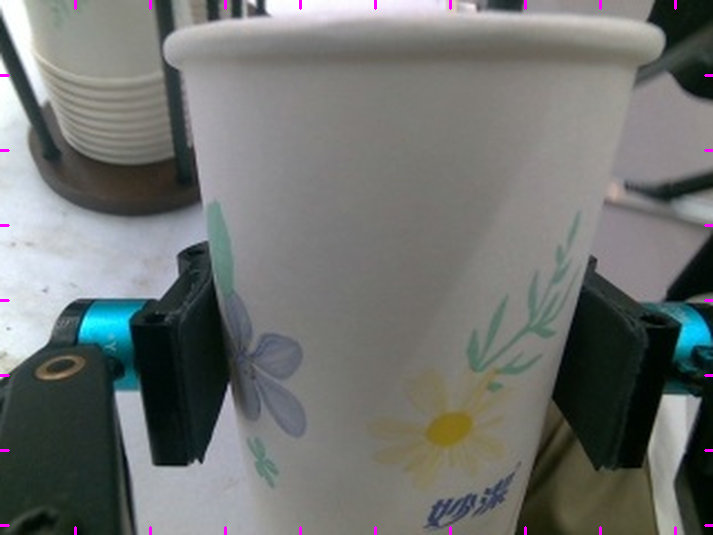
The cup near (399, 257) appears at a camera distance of 6 centimeters.
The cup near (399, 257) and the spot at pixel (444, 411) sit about 3 centimeters from each other.
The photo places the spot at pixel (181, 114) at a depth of 20 centimeters.
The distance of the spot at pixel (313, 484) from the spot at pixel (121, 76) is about 19 centimeters.
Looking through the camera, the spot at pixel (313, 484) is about 8 centimeters away.
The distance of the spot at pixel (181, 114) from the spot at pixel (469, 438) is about 18 centimeters.
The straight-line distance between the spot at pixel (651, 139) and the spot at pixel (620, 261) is 51 centimeters.
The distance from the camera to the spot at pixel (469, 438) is 8 centimeters.
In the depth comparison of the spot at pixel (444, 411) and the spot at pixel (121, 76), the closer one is the spot at pixel (444, 411).
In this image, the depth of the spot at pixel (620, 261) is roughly 117 centimeters.
